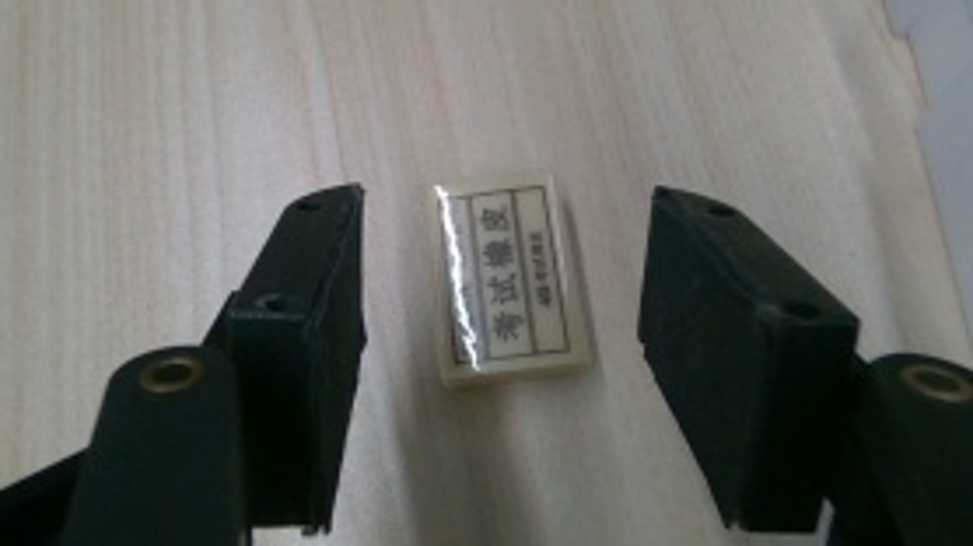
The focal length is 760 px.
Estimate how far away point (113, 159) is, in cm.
15.0
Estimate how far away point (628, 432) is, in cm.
12.2
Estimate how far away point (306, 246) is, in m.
0.084
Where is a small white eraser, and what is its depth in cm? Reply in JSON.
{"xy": [509, 323], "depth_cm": 11.7}
